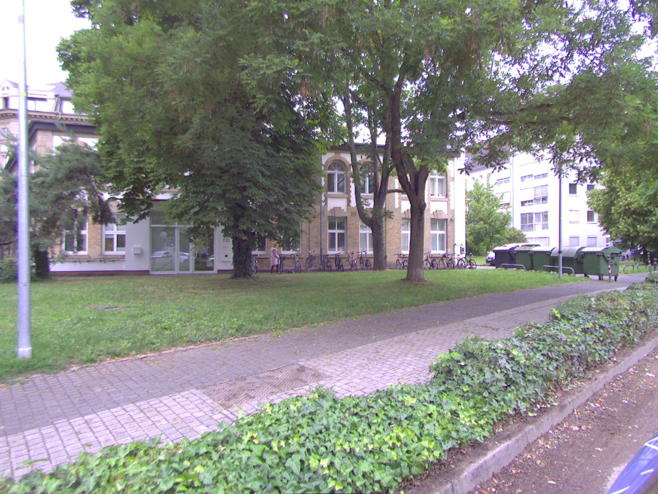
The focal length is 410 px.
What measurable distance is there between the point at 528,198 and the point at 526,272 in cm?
3765

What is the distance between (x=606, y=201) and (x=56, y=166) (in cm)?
3754

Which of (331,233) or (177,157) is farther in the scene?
(331,233)

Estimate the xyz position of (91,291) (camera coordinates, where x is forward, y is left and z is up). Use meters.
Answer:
(12.38, 7.19, -1.29)

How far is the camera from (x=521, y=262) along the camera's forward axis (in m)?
22.3

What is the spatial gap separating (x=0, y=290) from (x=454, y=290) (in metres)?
13.8

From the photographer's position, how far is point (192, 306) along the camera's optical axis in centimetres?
874

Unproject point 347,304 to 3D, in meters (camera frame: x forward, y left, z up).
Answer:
(8.98, -0.40, -1.20)

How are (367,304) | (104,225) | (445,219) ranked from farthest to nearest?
(445,219) → (104,225) → (367,304)

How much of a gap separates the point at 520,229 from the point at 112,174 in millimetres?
45738

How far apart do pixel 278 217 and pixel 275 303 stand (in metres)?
4.35

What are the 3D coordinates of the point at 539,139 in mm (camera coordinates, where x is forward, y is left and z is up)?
(13472, -6972, 3408)

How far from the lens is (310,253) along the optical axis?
25.0m

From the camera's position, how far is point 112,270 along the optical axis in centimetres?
2061

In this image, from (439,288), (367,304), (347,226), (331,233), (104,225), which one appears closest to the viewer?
(367,304)

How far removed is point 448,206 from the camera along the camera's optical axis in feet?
90.0

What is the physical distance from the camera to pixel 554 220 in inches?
1911

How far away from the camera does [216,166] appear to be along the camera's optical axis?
10.9 meters

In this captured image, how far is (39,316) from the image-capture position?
780 centimetres

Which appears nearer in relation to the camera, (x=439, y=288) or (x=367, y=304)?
(x=367, y=304)

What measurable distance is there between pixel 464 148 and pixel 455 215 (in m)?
23.0

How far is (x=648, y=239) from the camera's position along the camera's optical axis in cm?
3124

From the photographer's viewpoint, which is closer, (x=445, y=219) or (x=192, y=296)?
(x=192, y=296)
